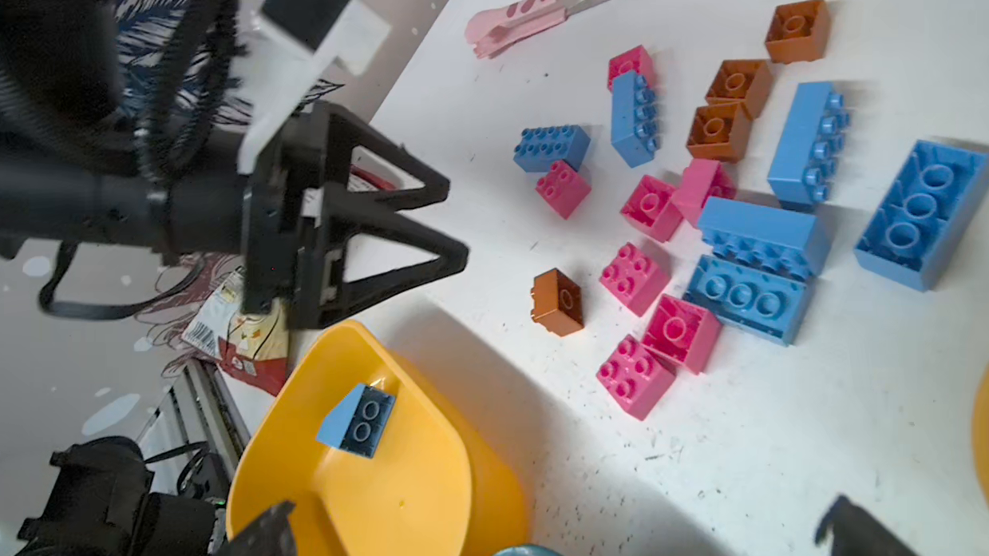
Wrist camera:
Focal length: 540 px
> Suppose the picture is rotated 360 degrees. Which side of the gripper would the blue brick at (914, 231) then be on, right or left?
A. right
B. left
A.
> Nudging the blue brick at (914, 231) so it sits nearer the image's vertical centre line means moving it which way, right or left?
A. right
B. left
B.
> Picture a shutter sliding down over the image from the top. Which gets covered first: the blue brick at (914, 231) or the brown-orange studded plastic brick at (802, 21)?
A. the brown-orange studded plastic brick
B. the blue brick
A.
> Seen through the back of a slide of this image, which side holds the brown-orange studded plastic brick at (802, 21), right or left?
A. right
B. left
B.
